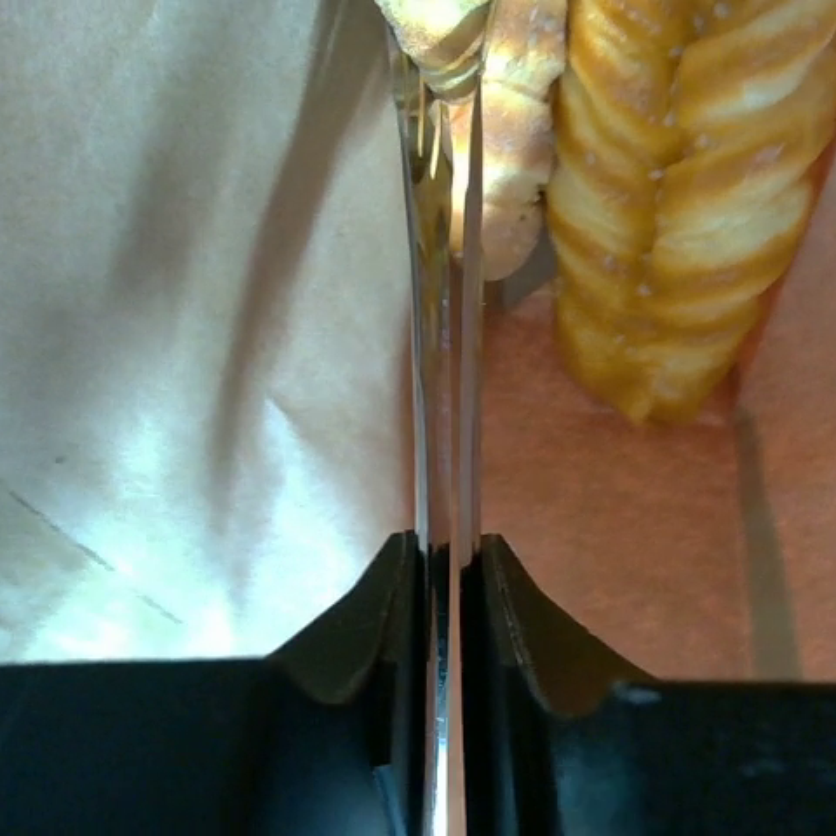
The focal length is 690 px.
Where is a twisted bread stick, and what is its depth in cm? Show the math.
Position in the image: (695, 105)
Endpoints: (551, 183), (807, 220)
Apparent size = sqrt((807 - 551)**2 + (220 - 183)**2) = 259 px
Real size ~ 8.7 cm
Depth = focal length * real size / apparent size = 690 * 8.7 / 259 = 23.2 cm
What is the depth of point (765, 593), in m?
0.231
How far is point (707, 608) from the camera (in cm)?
22.8
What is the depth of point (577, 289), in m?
0.268
